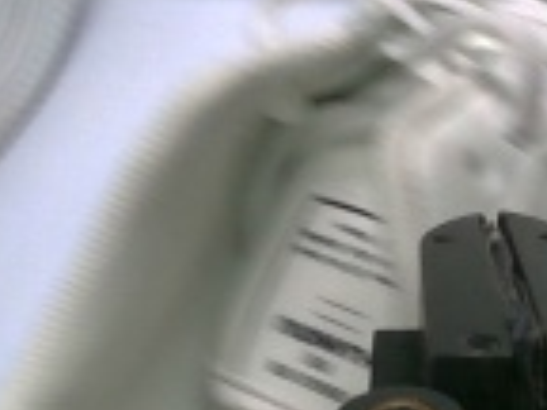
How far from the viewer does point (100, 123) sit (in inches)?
11.73

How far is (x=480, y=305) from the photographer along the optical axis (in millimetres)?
84

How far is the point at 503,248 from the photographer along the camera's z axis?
4.12 inches

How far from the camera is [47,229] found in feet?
0.901

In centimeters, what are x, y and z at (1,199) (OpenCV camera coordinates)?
(-8.6, -0.2, 28.7)

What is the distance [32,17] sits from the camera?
1.007 ft

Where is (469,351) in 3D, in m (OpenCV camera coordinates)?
(0.019, 0.014, 0.077)

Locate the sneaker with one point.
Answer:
(510,100)

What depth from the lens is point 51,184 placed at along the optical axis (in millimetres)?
286

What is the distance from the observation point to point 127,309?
0.159 metres

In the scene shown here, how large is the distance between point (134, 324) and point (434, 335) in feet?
0.307

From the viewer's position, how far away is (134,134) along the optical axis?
291mm
